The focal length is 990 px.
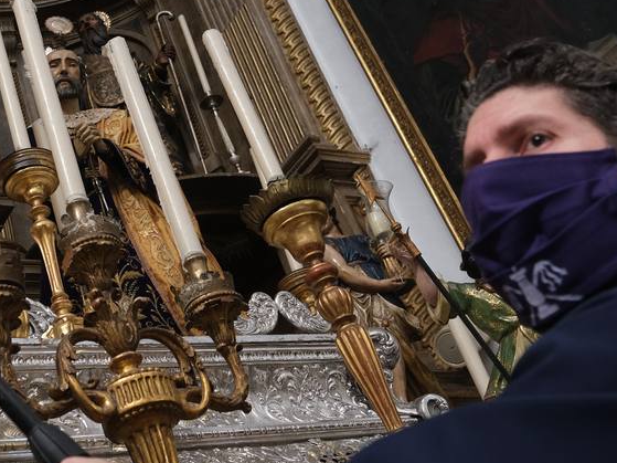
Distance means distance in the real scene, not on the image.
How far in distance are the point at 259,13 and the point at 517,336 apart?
3459 mm

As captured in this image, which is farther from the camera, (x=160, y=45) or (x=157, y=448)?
(x=160, y=45)

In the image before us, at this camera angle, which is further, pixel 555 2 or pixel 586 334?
pixel 555 2

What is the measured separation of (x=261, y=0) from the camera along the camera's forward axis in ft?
18.9

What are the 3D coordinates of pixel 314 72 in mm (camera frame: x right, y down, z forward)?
(28, -877, 5422)

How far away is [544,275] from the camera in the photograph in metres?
0.86

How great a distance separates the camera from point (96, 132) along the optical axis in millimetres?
4961

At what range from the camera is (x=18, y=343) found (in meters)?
1.82

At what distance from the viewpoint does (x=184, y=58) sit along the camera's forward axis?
6922 mm

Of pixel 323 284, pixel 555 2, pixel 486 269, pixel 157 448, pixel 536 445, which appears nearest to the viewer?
pixel 536 445

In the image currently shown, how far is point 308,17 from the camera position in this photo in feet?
18.3

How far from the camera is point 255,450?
187cm

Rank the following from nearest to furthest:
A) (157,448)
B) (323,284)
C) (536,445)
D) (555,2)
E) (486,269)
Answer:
1. (536,445)
2. (486,269)
3. (157,448)
4. (323,284)
5. (555,2)

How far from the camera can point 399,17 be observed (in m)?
4.93

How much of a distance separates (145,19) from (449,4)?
3.51 meters

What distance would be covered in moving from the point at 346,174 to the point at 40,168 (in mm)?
3265

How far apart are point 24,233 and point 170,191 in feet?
12.7

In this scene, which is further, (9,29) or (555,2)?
(9,29)

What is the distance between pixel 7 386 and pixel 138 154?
3.86 meters

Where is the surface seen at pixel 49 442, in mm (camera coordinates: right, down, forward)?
(-234, 190, 886)

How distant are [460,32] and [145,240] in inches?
68.8

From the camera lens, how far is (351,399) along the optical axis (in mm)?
2157

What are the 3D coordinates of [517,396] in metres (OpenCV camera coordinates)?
(0.13, 0.10, 0.66)
